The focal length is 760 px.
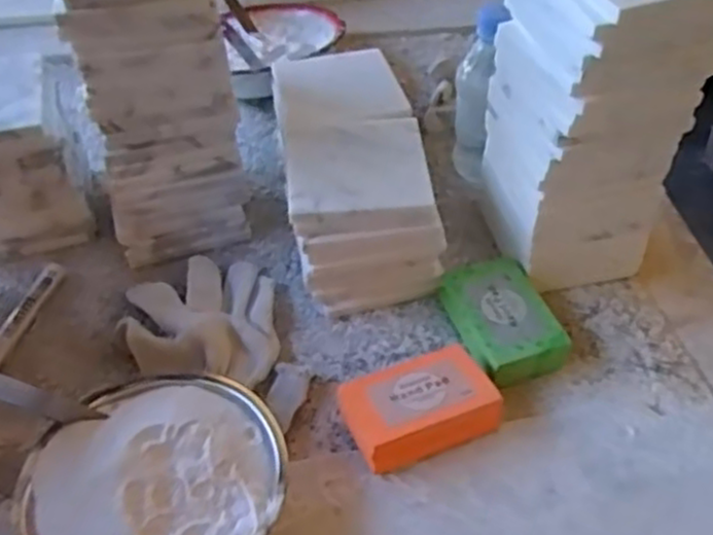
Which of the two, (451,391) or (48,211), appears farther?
(48,211)

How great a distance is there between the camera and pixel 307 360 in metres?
0.563

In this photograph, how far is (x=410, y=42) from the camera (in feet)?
2.823

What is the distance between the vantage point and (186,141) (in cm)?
59.2

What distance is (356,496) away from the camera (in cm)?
48.1

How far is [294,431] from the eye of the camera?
524 mm

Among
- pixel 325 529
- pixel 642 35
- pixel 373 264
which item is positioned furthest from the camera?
pixel 373 264

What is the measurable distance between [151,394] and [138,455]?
0.053 m

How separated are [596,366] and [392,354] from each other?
0.490 ft

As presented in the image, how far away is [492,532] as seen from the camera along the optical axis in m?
0.461

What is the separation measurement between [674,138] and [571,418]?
0.203 meters

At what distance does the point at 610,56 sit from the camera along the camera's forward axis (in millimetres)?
428

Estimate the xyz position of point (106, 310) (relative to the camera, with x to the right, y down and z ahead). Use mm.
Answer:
(-195, 33, 604)

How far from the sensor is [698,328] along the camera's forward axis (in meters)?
0.583

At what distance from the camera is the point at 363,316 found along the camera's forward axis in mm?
594

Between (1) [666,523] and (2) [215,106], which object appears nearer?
(1) [666,523]

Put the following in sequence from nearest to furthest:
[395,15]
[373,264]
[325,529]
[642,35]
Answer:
[642,35]
[325,529]
[373,264]
[395,15]

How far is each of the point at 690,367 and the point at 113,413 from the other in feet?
1.328

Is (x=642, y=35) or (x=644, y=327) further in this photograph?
(x=644, y=327)

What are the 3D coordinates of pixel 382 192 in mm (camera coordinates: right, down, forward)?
(18, -52, 535)

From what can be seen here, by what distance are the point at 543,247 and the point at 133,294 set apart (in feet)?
1.029

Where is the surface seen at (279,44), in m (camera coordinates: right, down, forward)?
(-0.079, -0.230, 0.791)

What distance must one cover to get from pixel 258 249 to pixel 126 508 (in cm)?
26.7
